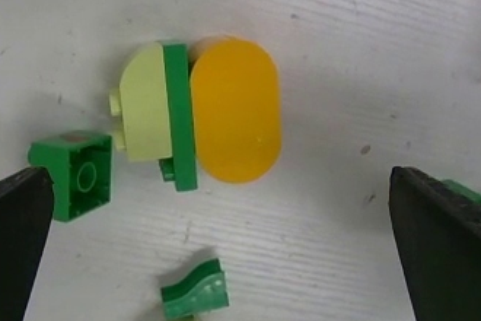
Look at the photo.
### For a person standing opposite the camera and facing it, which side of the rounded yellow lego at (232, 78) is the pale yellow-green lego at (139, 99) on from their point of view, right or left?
right

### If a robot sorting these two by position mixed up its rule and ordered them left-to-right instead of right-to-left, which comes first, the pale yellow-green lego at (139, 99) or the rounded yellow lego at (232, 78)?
the pale yellow-green lego

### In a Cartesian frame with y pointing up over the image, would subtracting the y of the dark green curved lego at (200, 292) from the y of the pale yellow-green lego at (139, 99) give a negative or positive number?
positive

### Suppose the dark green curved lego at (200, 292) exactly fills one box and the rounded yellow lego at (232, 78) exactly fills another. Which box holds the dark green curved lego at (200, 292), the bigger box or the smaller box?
the smaller box

